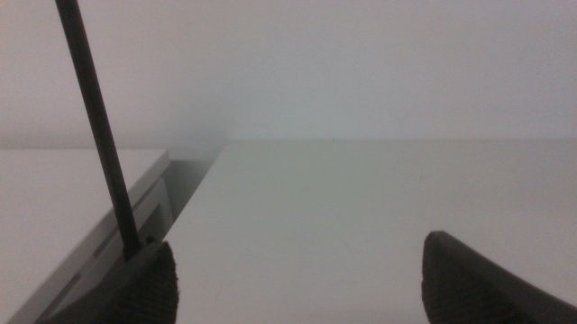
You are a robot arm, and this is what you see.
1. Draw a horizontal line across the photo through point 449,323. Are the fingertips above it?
Yes.
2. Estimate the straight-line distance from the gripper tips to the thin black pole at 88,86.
The gap is 380 millimeters.
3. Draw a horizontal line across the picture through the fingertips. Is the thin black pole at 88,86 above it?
Yes.
